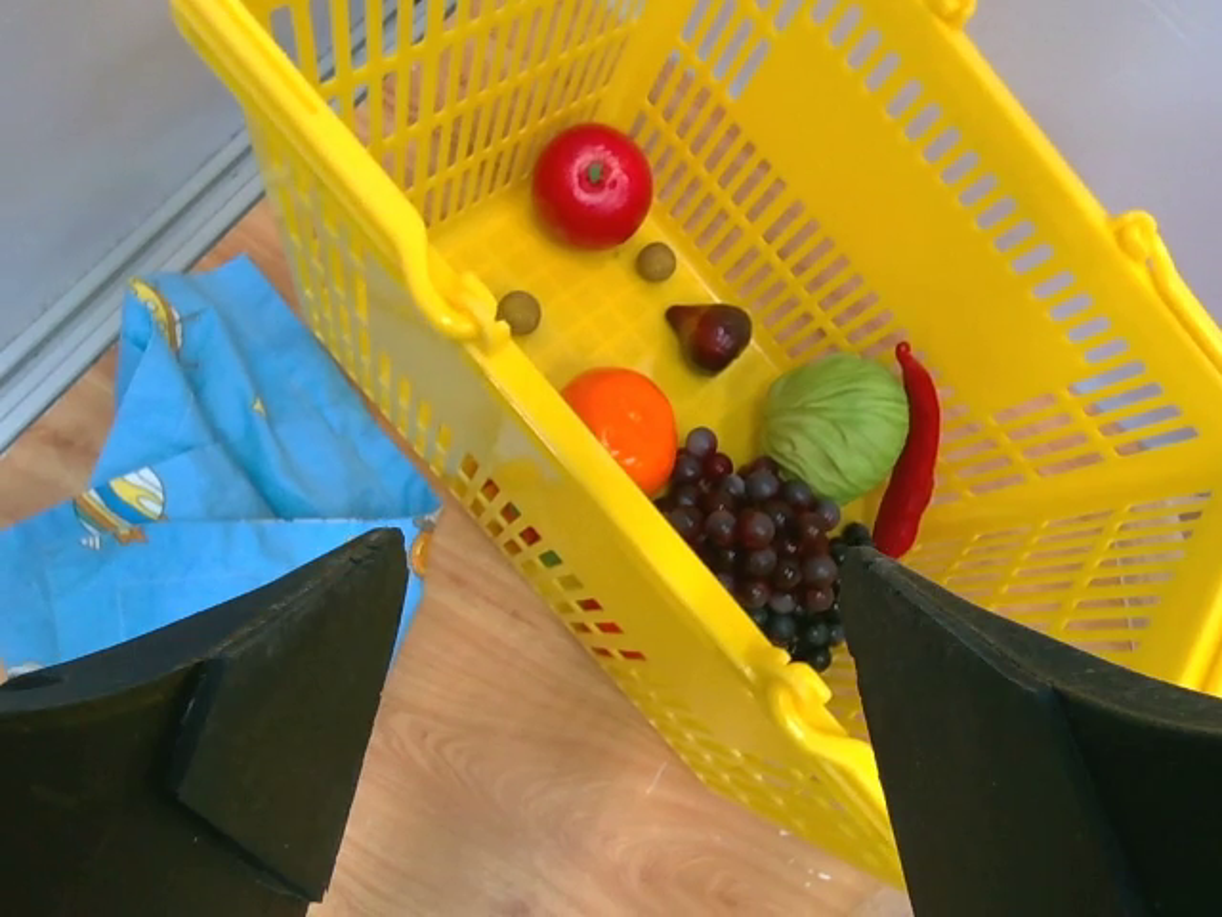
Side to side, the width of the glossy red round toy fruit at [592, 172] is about 8 centimeters.
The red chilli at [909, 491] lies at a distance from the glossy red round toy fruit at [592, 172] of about 30 centimeters.
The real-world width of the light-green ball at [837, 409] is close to 9 centimeters.
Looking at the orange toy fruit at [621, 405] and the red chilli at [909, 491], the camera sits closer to the orange toy fruit.
